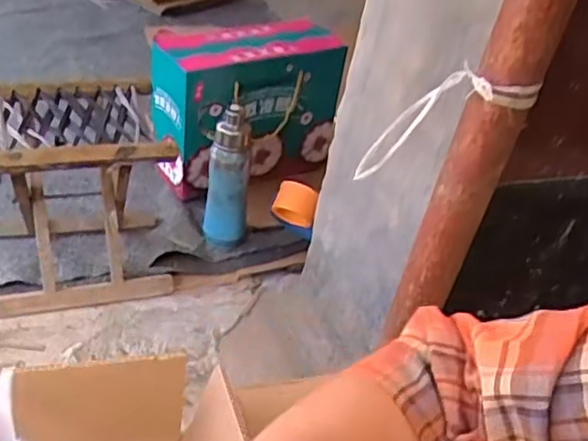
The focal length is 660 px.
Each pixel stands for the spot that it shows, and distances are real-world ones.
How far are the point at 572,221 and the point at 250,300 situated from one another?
51.5 centimetres

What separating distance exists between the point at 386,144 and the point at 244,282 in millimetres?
529

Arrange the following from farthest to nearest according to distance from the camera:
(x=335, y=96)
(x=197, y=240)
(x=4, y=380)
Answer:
(x=335, y=96) > (x=197, y=240) > (x=4, y=380)

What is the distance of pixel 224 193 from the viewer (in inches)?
42.24

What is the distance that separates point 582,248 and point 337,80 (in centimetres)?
64.5

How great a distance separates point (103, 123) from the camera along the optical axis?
926mm

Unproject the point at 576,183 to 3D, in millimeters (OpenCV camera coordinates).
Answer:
(268, -34, 669)

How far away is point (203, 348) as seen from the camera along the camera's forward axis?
98.8cm

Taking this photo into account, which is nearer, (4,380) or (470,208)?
(4,380)

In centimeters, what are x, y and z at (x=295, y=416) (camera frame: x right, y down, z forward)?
(0.1, 8.9, 29.7)

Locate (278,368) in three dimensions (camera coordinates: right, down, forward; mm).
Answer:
(-23, 213, 936)

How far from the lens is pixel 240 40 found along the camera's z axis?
1.216 m

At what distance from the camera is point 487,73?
512 mm

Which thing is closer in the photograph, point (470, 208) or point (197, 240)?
point (470, 208)

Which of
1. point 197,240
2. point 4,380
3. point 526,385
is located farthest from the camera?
point 197,240

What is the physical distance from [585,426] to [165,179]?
3.479 feet

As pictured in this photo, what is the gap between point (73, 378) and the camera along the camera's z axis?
21.38 inches

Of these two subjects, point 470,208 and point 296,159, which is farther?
point 296,159

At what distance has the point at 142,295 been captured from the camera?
3.338 ft

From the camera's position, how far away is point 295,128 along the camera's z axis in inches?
50.42

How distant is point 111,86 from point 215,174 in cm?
21.2

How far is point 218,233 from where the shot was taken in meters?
1.106

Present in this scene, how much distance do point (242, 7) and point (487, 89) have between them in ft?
6.699
